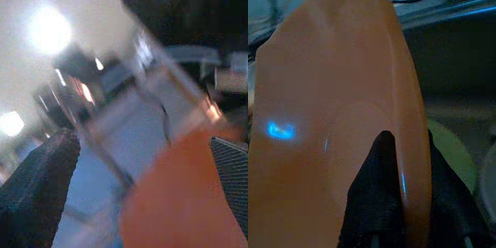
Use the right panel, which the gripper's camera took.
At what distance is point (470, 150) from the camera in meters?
0.329

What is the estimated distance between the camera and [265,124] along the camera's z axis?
0.661 feet

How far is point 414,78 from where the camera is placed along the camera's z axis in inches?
2.69

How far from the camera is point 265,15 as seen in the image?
53.9cm

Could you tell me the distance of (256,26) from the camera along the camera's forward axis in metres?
0.585

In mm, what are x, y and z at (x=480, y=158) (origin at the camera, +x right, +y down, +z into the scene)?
(168, 54, 315)

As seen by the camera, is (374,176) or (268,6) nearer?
(374,176)

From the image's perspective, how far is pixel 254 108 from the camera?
20.0cm

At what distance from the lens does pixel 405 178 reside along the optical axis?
0.060 m

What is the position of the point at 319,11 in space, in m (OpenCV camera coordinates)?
(-0.032, -0.070, 0.131)

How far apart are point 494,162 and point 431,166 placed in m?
0.265

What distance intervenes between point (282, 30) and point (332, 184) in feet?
0.406

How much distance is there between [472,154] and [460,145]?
0.024m

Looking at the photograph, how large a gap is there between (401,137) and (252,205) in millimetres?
188

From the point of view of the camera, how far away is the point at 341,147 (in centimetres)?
16.8

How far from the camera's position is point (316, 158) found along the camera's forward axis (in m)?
0.188

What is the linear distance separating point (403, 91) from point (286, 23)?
127 mm

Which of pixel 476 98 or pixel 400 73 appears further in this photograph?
pixel 476 98

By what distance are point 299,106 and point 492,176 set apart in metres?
0.256

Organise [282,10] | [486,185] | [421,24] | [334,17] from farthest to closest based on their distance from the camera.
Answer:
[282,10]
[421,24]
[486,185]
[334,17]

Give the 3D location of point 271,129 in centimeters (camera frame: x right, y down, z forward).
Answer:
(-9.4, 0.5, 20.1)

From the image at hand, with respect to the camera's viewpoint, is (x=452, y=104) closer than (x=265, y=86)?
No

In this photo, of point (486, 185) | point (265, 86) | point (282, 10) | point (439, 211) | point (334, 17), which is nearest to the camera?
point (439, 211)
